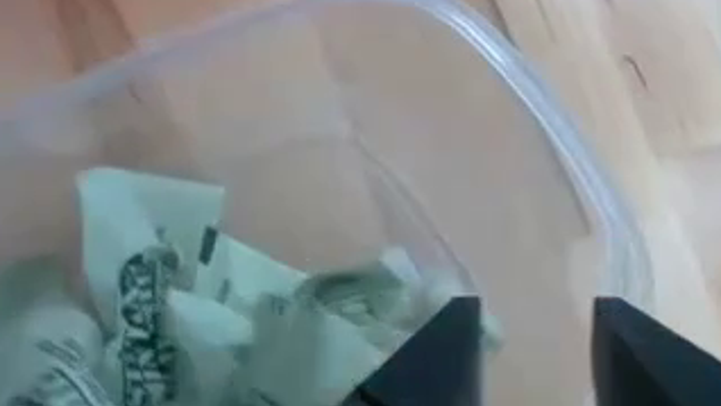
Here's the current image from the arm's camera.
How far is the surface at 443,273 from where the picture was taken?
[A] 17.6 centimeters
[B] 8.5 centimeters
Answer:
A
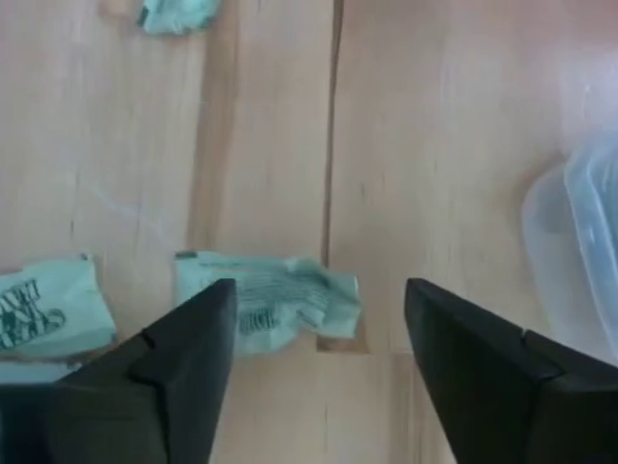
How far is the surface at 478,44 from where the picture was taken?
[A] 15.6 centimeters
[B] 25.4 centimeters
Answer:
A
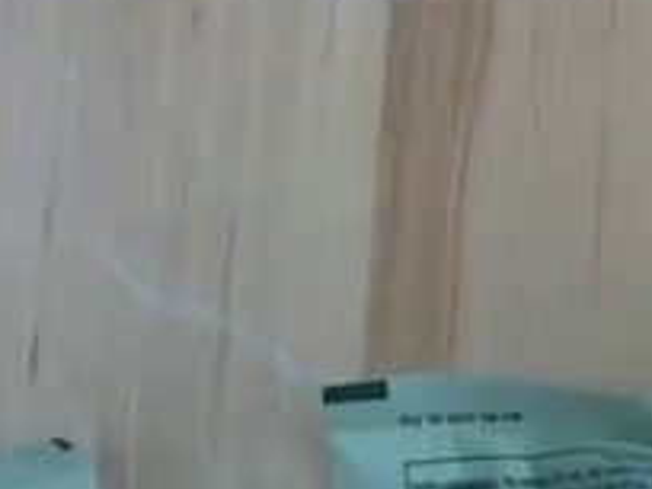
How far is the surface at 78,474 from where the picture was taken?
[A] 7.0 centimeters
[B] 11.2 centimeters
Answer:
B
